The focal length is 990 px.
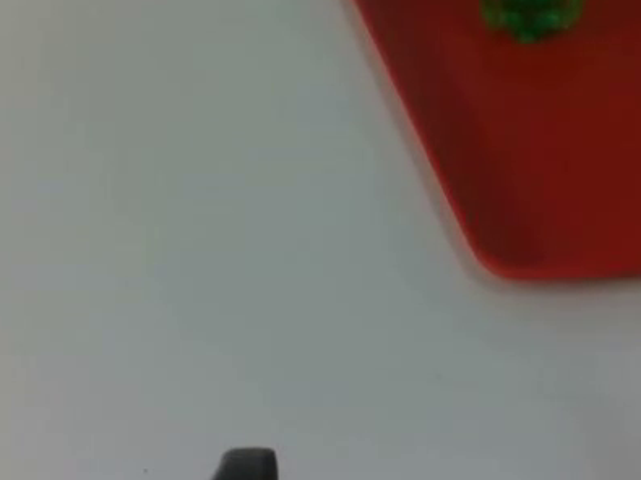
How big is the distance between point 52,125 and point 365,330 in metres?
0.24

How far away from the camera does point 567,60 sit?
0.59m

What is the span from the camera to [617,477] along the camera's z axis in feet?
1.40

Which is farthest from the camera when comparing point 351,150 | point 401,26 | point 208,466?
point 401,26

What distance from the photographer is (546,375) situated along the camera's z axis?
46.0 cm

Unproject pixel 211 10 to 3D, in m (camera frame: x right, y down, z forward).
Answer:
(-0.072, -0.151, 0.656)

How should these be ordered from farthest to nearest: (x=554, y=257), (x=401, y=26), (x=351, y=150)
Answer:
(x=401, y=26)
(x=351, y=150)
(x=554, y=257)

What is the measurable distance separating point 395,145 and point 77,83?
20.7cm

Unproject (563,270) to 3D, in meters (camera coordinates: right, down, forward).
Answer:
(0.115, 0.014, 0.475)

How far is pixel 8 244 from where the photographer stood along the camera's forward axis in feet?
1.76

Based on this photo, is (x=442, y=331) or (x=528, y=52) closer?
(x=442, y=331)

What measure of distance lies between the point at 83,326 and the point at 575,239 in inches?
9.91

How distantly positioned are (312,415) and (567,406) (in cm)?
11.4

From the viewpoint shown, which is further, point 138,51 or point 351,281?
point 138,51

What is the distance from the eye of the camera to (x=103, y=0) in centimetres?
67.3

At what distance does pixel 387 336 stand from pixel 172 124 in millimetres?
199

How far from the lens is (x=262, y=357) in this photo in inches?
18.82

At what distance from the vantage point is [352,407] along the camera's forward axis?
45.7cm

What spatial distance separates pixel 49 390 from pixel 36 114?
200 millimetres

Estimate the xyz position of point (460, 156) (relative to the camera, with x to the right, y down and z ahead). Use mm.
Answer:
(77, -46, 547)

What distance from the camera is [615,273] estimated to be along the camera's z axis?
47.5cm

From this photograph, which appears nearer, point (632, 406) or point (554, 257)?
point (632, 406)

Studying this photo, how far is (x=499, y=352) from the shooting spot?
469mm
